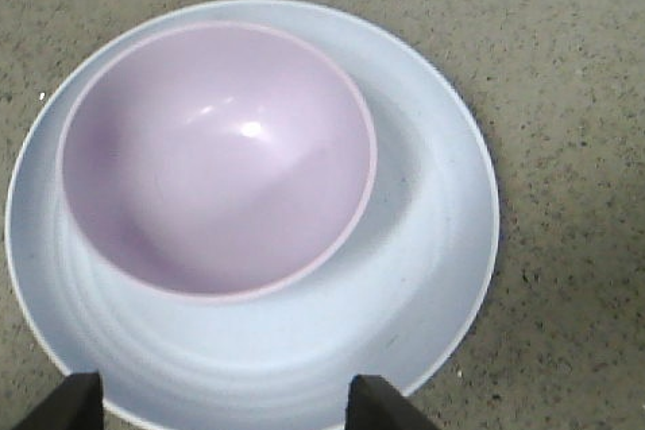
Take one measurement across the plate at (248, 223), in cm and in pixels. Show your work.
Actual size ~ 22.4 cm
Edges: (37, 340), (464, 104)
Apparent size = sqrt((464 - 37)**2 + (340 - 104)**2) = 488 px
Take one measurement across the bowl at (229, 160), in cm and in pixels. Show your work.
Actual size ~ 13.3 cm
Edges: (57, 160), (375, 160)
Apparent size = 375 - 57 = 318 px
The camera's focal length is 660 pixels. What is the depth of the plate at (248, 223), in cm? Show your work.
Distance from the camera = focal length * actual size / apparent size = 660 * 22.4 / 488 = 30.3 cm
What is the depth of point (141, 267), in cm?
28.1
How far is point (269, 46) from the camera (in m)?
0.302
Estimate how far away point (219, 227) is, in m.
0.323
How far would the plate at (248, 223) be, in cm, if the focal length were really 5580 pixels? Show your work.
Distance from the camera = focal length * actual size / apparent size = 5580 * 22.4 / 488 = 256.1 cm
